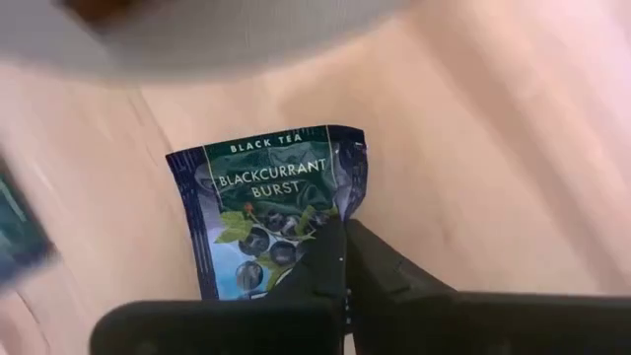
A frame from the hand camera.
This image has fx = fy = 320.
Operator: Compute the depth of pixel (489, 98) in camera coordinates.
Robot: 5.4in from the camera.
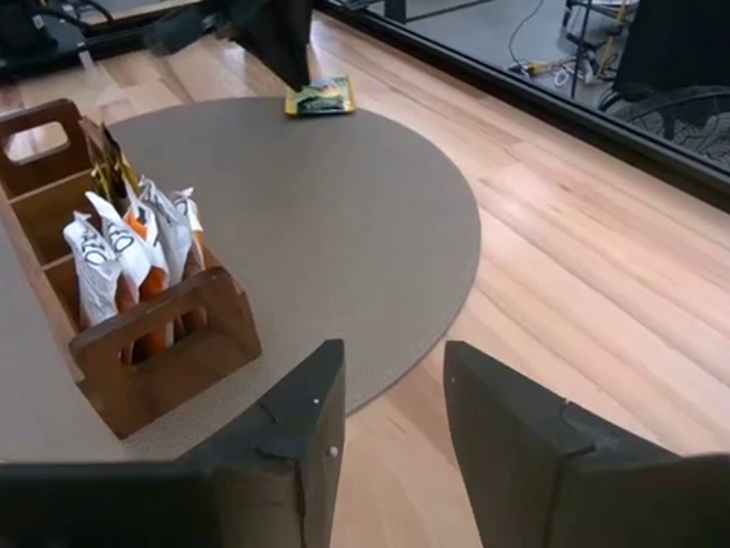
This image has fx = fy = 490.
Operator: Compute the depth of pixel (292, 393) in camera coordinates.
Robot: 3.0in from the camera.
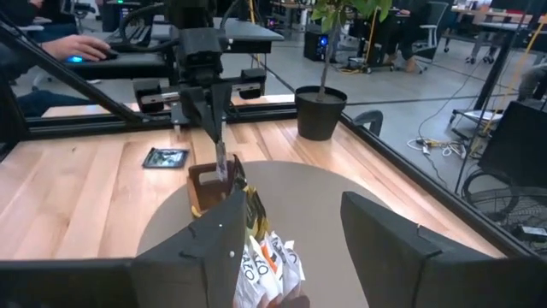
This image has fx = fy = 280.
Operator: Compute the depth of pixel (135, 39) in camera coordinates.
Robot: 40.6in from the camera.
